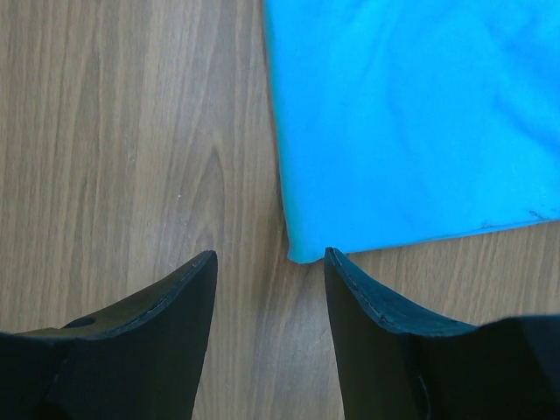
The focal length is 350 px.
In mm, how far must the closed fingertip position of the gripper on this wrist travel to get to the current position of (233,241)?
56

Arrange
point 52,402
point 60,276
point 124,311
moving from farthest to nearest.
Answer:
point 60,276
point 124,311
point 52,402

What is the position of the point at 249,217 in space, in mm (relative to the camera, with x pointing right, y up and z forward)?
(-18, -3, 199)

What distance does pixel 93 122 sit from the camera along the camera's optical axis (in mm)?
196

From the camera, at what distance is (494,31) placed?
7.10 inches

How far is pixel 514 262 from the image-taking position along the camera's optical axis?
0.199 meters

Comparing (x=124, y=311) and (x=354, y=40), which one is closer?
(x=124, y=311)

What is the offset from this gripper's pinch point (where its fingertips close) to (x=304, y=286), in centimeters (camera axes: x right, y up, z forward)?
(1.9, -2.4, 5.2)

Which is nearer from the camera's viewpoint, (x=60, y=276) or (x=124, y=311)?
(x=124, y=311)

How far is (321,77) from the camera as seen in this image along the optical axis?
18.4 cm

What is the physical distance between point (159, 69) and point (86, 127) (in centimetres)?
5.4

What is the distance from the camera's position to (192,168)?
0.197 meters

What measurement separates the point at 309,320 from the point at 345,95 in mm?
129

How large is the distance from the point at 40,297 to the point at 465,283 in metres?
0.251

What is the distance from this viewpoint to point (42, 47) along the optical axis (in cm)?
19.4

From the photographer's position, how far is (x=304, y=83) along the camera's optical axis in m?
0.184

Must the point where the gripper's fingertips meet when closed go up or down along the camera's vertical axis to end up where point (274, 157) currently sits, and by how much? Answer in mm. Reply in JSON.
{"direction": "up", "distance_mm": 50}

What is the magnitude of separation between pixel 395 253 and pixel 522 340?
0.173 m

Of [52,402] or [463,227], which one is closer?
[52,402]

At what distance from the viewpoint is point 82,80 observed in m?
0.195

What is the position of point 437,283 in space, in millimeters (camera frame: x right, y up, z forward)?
(90, -41, 200)

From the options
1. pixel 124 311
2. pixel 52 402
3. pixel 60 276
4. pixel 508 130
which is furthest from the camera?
pixel 60 276

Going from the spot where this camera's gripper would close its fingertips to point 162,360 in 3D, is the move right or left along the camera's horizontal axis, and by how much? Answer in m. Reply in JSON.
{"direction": "left", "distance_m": 0.023}

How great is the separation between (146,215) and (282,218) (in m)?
0.079

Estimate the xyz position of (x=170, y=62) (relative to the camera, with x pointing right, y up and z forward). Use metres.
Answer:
(-0.063, 0.084, 0.193)

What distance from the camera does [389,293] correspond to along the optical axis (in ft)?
0.307

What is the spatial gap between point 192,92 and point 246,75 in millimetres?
32
